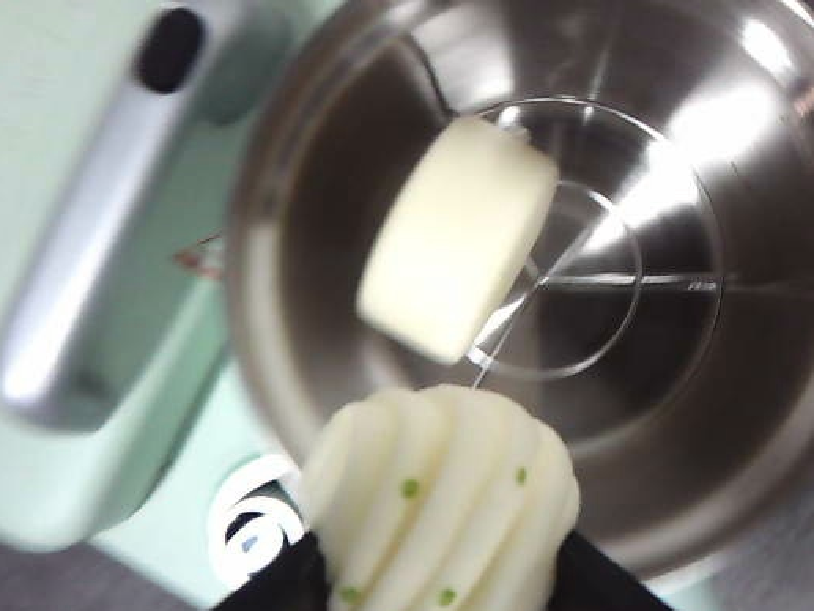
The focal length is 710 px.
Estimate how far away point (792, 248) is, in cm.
17.4
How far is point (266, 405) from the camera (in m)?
0.17
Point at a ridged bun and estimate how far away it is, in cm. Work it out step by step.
Pixel: (440, 544)
Edge pixels: (326, 561), (576, 521)
Size in pixels = √((576 - 326)² + (561 - 521)²) = 253 px
Actual size ≈ 4.1 cm
Depth = focal length × actual size / size in pixels = 710 × 4.1 / 253 = 11.5 cm
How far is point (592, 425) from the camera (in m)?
0.22
